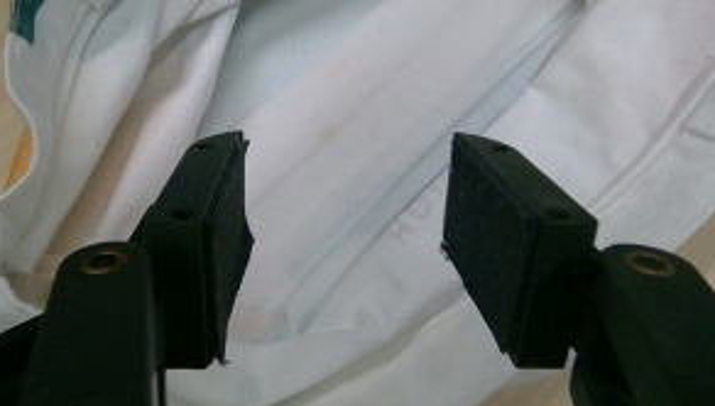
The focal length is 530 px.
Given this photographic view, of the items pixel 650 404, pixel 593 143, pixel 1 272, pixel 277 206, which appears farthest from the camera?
pixel 277 206

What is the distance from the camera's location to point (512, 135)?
0.21 metres

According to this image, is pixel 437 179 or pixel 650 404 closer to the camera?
pixel 650 404

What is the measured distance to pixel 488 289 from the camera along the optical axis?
9.5 centimetres

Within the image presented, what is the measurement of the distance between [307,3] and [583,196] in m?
0.15

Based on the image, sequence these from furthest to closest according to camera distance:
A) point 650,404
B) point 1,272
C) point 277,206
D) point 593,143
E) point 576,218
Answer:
point 277,206, point 593,143, point 1,272, point 576,218, point 650,404

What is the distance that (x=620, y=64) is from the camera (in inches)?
7.96

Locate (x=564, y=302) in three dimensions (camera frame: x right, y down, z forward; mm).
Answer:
(31, 15, 84)

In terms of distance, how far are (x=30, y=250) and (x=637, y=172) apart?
0.21 m

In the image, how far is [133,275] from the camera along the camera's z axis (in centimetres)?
6.9

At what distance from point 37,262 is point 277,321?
0.09 m

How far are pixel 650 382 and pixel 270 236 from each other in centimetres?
17.6

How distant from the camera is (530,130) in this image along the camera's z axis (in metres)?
0.21

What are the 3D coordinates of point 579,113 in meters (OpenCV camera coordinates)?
(0.083, -0.034, 0.205)

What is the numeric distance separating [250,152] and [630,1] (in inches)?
6.40

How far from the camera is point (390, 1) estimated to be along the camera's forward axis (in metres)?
0.25

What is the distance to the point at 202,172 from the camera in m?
0.09

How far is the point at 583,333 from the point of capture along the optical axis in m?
0.08

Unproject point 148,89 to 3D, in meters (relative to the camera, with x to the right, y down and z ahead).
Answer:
(-0.092, -0.050, 0.225)

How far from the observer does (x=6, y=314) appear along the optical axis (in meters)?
0.13

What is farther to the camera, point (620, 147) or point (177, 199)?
point (620, 147)

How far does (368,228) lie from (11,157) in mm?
182

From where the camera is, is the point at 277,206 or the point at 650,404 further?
the point at 277,206
